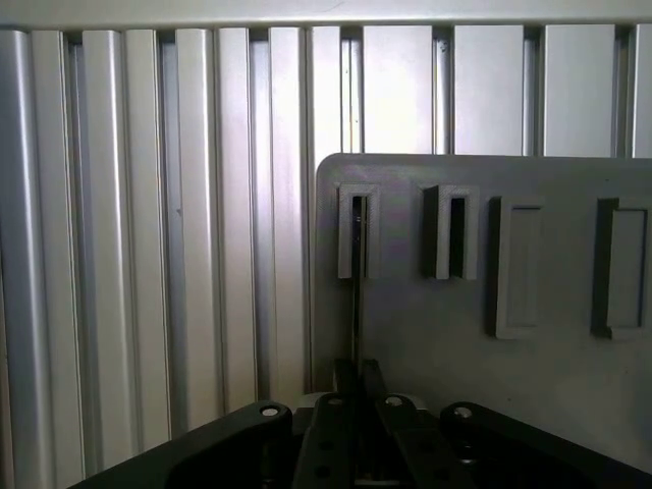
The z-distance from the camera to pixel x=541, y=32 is 17.5 centimeters.
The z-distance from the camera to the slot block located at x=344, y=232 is 14.6 centimeters.
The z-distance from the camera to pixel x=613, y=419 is 17.4 centimeters.
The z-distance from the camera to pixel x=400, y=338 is 17.2 centimeters.
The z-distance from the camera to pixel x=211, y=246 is 17.8 centimeters.
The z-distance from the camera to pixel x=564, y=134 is 17.4 centimeters.
